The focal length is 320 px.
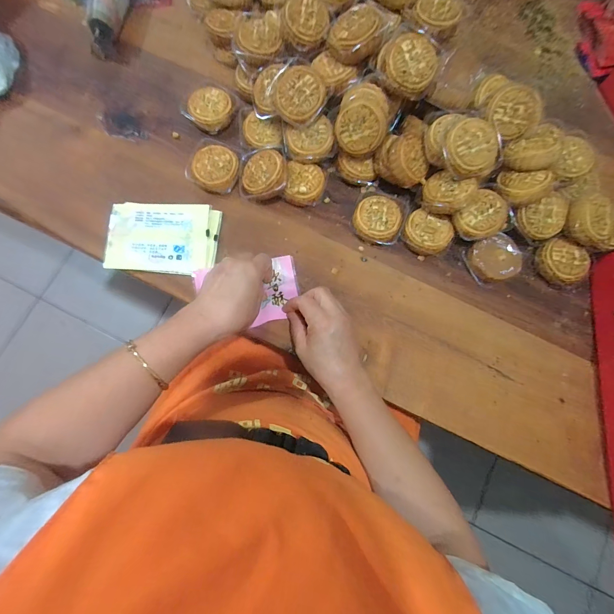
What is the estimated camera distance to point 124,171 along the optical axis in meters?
0.49

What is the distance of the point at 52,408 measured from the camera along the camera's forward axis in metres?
0.28

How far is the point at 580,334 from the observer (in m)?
0.46

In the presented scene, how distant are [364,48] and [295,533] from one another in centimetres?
51.3

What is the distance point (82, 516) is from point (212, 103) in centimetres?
52.6

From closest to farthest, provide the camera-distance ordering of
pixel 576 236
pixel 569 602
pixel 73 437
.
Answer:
pixel 73 437 → pixel 576 236 → pixel 569 602

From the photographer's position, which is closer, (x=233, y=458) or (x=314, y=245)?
(x=233, y=458)

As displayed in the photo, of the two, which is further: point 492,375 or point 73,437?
point 492,375

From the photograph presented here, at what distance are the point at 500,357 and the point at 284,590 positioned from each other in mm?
419

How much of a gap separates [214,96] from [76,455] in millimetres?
498

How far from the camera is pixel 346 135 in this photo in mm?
439

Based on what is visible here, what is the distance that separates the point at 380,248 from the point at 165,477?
0.39m

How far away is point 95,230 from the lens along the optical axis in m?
0.47

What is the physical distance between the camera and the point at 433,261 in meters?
0.47

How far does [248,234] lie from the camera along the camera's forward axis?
47.5cm

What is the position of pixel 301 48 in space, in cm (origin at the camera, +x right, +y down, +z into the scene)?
(-0.7, -35.9, 44.6)

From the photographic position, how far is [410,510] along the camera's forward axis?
33.3cm

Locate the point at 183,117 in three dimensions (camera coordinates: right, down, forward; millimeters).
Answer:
(-196, -300, 508)

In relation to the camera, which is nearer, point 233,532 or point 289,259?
point 233,532

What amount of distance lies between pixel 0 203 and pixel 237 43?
41.4cm

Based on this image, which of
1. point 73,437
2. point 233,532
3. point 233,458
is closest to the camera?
point 233,532

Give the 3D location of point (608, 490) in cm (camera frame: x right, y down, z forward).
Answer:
(38.2, 23.3, 40.7)

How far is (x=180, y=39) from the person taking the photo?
1.811 ft
